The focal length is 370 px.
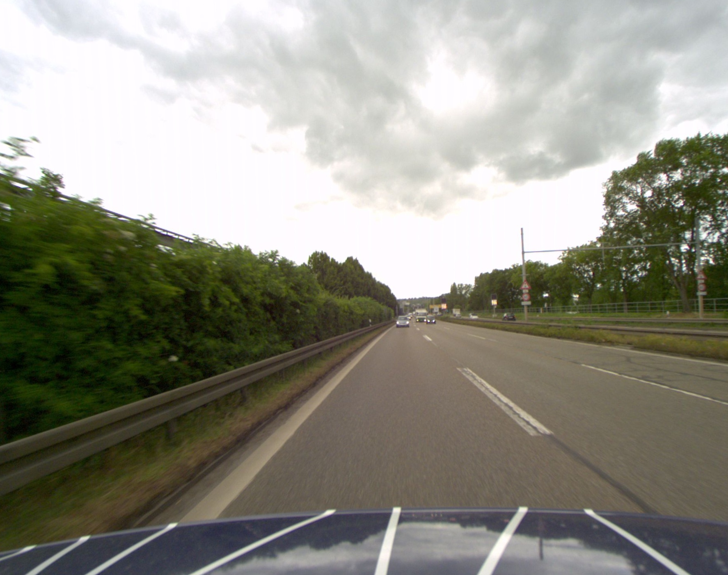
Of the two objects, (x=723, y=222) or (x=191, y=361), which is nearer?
(x=191, y=361)

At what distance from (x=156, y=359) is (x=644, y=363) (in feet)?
38.5

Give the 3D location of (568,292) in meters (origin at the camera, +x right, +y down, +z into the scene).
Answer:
(37.00, 0.97, 63.96)

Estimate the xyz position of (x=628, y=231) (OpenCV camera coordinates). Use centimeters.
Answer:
(2728, -568, 3656)

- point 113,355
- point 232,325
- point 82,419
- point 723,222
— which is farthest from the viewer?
point 723,222

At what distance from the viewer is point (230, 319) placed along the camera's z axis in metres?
6.74

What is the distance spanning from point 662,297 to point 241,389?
60061 millimetres

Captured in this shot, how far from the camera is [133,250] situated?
16.8 feet

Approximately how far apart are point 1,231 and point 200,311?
2.45m

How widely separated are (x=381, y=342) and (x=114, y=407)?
61.0 ft

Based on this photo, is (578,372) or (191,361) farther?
(578,372)

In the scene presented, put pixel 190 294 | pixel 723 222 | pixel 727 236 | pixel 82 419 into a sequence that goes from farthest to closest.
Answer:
1. pixel 723 222
2. pixel 727 236
3. pixel 190 294
4. pixel 82 419

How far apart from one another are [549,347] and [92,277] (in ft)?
51.1

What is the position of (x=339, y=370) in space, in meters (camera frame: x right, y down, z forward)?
(-0.69, 2.62, 11.57)

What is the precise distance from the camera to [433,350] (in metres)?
15.5

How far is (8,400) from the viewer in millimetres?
3428

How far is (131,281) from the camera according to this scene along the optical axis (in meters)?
4.67

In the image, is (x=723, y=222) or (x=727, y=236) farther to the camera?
(x=723, y=222)

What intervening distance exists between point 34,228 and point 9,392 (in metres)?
1.55

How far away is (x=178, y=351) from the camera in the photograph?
5909 millimetres

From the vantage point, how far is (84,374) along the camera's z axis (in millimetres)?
4109

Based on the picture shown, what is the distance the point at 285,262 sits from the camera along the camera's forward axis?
11.3 metres

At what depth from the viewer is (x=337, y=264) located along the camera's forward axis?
48.5 m
